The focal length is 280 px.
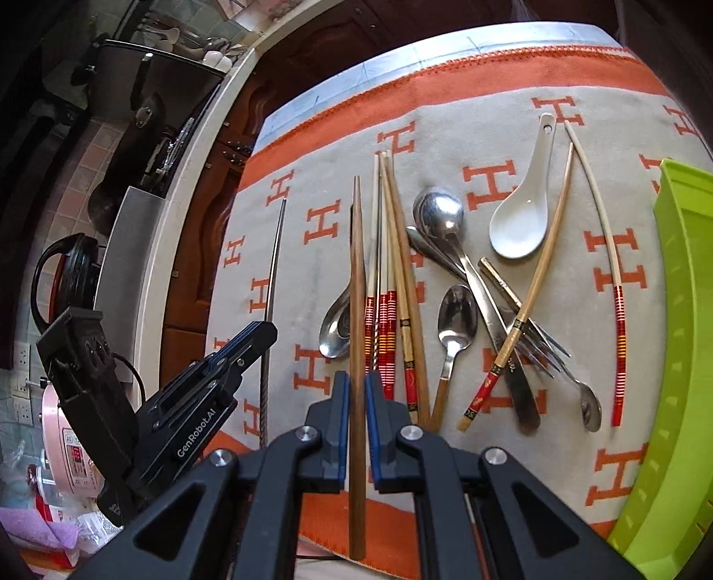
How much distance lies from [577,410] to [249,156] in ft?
2.335

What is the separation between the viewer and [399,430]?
0.254 ft

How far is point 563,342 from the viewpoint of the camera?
13.8cm

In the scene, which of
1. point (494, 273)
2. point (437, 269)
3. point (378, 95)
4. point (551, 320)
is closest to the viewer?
point (551, 320)

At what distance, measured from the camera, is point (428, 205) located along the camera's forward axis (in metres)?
0.211

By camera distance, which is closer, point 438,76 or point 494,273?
point 494,273

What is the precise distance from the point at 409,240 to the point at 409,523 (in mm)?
230

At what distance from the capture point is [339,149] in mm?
301

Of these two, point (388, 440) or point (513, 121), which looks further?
point (513, 121)

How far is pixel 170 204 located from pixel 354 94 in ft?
1.157

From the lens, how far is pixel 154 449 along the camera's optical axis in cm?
9.2

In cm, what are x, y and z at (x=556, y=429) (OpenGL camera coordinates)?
(12.8, -8.6, -12.4)

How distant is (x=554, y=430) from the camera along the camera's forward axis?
4.91 inches

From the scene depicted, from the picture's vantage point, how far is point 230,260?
1.238 ft

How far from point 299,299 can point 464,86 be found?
29.6 centimetres

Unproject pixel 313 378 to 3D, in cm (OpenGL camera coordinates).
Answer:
(-3.9, -8.1, -24.1)

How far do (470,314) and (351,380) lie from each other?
0.333 feet

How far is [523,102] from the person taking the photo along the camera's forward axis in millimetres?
183

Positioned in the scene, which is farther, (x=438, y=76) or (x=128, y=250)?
(x=128, y=250)

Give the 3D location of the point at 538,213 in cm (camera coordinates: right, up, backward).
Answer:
(12.9, 5.7, -16.1)

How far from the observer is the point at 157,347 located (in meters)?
0.353

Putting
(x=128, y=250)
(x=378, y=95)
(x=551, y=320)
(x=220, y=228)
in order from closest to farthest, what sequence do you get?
(x=551, y=320), (x=378, y=95), (x=128, y=250), (x=220, y=228)

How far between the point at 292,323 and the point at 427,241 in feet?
0.501
